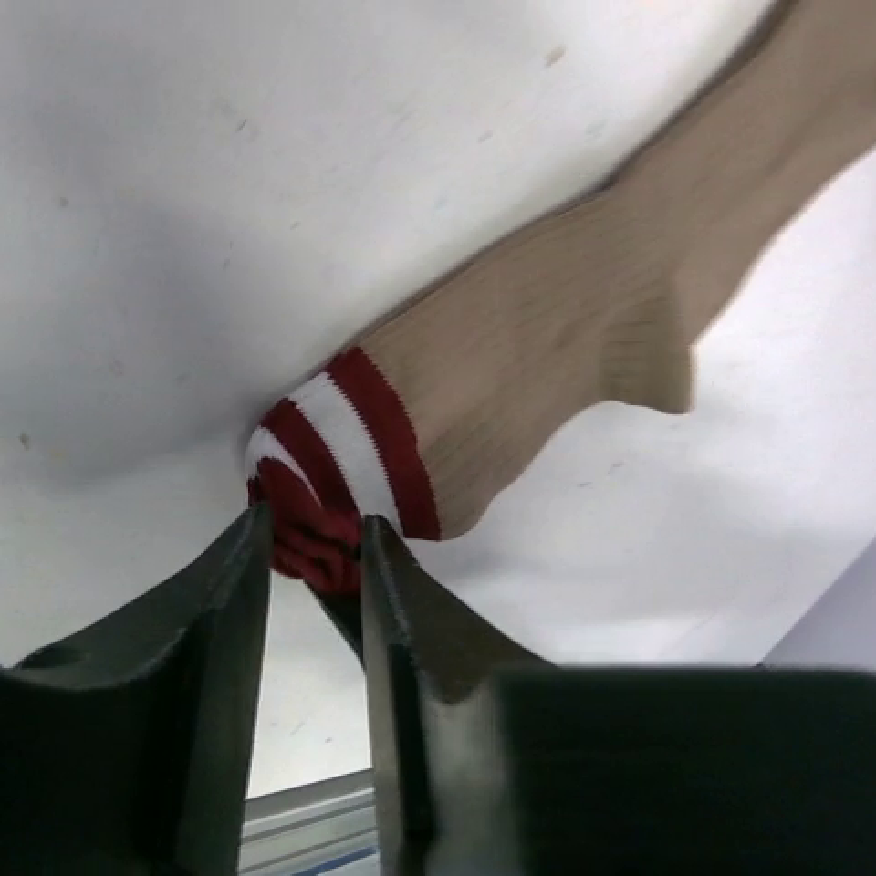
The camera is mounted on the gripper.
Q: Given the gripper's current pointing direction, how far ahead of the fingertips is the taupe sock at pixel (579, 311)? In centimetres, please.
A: about 8.5 centimetres
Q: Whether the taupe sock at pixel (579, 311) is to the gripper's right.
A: yes
